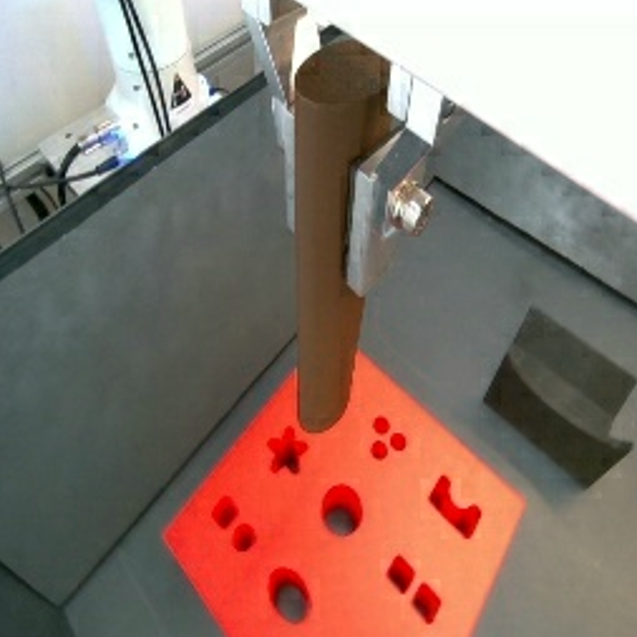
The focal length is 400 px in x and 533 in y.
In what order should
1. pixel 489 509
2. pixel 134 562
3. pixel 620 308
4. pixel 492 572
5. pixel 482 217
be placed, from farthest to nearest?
pixel 482 217 → pixel 620 308 → pixel 134 562 → pixel 489 509 → pixel 492 572

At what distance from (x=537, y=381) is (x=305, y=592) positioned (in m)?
0.319

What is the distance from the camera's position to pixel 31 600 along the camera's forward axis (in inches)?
13.19

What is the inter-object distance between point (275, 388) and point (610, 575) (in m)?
0.358

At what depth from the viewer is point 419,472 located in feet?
1.204

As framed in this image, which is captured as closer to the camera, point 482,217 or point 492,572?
point 492,572

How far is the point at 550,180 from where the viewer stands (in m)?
0.560

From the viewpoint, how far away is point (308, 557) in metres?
0.333

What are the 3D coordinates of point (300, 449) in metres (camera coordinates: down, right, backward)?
(0.097, -0.017, -0.388)

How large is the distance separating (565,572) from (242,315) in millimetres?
378

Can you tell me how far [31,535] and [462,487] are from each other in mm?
387

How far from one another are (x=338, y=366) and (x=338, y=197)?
0.075 metres

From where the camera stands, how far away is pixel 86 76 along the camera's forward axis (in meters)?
0.744

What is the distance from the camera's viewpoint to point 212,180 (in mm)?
436

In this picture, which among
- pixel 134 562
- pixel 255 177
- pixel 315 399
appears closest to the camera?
pixel 315 399

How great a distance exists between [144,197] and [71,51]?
49.7cm

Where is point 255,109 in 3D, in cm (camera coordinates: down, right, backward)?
(-18.6, -7.5, -46.6)

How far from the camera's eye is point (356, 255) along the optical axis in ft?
0.454

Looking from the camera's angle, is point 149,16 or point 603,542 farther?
point 149,16

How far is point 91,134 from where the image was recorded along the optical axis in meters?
0.600

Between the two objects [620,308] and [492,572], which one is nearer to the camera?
[492,572]

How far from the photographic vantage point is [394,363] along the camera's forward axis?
482 mm

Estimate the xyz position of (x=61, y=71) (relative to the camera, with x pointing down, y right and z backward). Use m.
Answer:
(-0.340, -0.471, -0.709)
